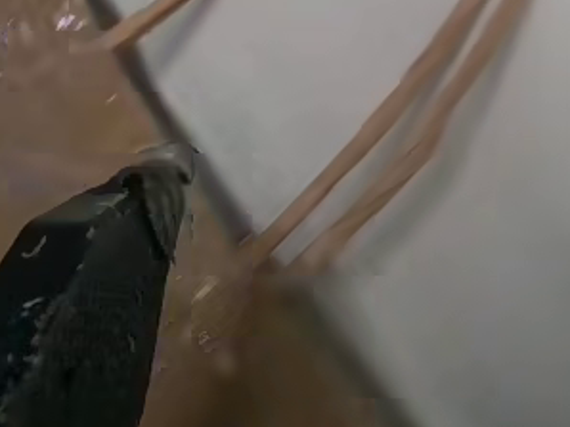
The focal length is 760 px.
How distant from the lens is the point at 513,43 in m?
0.117

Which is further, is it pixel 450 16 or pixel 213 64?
pixel 213 64

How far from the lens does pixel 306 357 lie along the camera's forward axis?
0.120 meters

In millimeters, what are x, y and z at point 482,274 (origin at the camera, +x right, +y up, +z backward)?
(30, -9, -113)

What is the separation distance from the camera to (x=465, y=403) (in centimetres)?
11.1

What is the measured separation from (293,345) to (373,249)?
0.020 meters

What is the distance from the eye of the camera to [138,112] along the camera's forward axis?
0.484ft

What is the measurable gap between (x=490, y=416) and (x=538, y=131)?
42 mm

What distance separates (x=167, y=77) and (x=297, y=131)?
0.039 meters

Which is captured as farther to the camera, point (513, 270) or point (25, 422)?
point (513, 270)

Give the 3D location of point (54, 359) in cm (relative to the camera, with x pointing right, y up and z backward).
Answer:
(-2.0, -1.3, -7.1)

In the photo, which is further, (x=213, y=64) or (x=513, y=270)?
(x=213, y=64)

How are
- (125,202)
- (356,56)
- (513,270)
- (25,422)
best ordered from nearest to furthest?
(25,422) → (125,202) → (513,270) → (356,56)

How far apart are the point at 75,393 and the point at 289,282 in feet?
0.203

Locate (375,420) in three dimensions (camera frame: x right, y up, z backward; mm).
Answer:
(14, -31, -117)

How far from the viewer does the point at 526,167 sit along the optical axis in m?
0.112

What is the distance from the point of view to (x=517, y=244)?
111 millimetres

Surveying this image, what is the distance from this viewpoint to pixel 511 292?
0.361 feet

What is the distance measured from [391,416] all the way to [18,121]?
0.276 feet

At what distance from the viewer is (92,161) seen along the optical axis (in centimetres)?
13.9

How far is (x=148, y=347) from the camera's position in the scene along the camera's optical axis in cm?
9.4

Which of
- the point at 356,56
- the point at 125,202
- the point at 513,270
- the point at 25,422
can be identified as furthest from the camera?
the point at 356,56

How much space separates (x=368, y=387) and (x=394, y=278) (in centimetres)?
1.7
